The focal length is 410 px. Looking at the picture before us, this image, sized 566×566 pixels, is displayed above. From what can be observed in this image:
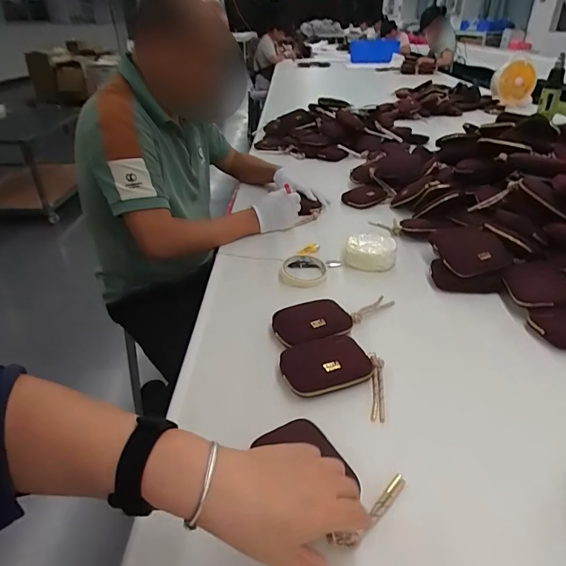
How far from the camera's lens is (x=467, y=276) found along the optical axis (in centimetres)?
74.7

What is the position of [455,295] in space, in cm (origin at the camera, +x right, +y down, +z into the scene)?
(31.1, 2.3, 74.4)

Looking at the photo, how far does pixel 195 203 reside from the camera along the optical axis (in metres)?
1.072

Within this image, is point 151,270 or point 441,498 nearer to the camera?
point 441,498

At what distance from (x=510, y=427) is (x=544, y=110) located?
1890 mm

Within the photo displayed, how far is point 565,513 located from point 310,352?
0.320m

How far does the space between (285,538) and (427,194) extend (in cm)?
86.4

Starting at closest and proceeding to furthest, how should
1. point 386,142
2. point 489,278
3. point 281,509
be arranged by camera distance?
point 281,509 < point 489,278 < point 386,142

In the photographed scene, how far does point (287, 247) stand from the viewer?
37.81 inches

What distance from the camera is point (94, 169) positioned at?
33.72 inches

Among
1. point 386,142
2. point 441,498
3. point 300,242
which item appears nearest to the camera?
point 441,498

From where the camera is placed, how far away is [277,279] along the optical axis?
789mm

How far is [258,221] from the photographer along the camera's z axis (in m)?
0.951

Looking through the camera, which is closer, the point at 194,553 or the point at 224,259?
the point at 194,553

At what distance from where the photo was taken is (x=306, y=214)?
1.043 meters

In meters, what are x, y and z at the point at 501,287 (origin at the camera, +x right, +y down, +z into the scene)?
(0.382, 0.007, 0.722)

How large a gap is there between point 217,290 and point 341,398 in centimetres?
35.8

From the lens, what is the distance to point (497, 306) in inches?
27.66

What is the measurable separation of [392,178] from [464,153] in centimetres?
19.0

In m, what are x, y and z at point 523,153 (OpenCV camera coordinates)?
(0.534, -0.287, 0.919)

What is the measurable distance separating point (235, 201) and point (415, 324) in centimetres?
68.8

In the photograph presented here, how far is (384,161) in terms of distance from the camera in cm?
118.3

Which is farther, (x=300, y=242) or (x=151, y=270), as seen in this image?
(x=151, y=270)
